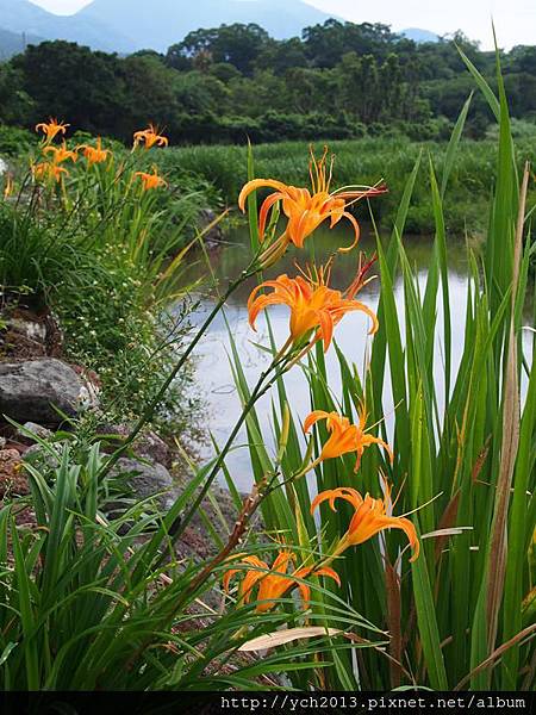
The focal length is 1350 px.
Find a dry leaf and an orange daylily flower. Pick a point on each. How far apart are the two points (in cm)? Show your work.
Dry leaf: at (286, 638), depth ~ 121.9 cm
Orange daylily flower: at (307, 204), depth ~ 115.5 cm
Gap in the image plane ~ 38.3 cm
Depth gap = 121.9 - 115.5 = 6.4 cm
Distance = sqrt(gap in the image plane**2 + depth gap**2) = sqrt(38.3**2 + 6.4**2) = 38.8 cm
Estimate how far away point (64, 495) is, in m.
1.25
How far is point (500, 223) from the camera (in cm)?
139.3
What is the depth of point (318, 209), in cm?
115.3
